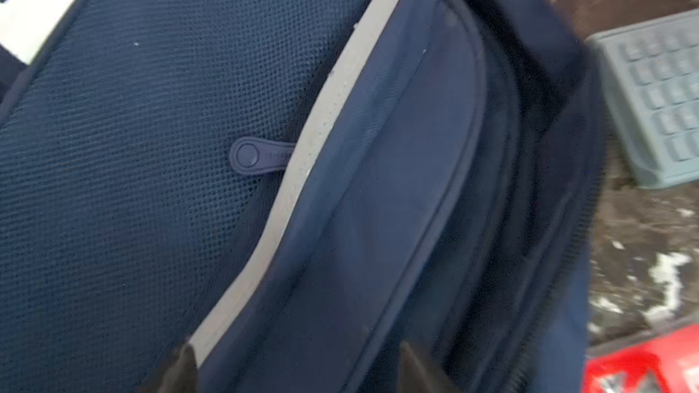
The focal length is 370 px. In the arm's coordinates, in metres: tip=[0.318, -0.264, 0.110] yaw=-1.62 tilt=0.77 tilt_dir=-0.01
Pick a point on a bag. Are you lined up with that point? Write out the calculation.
Bag: at (310, 32)
Spot straight below the gripper: (295, 342)
Error right in the image ≈ 0.008 m
Error up in the image ≈ 0.110 m
Image right, in the arm's axes = (cos(yaw), sin(yaw)) = (cos(-1.62), sin(-1.62)) = (-0.049, -0.999)
Image up, in the arm's axes = (-sin(yaw), cos(yaw)) = (0.999, -0.049)
Move = error right × image right + error up × image up = 0.008 × (-0.049, -0.999) + 0.110 × (0.999, -0.049) = (0.109, -0.013) m
Target = tip + move = (0.318, -0.264) + (0.109, -0.013) = (0.427, -0.277) m
Distance to move = √(0.109² + (-0.013)²) = 0.110 m
Lined up (within 0.02 m)? 0.110 ≥ 0.02, so no
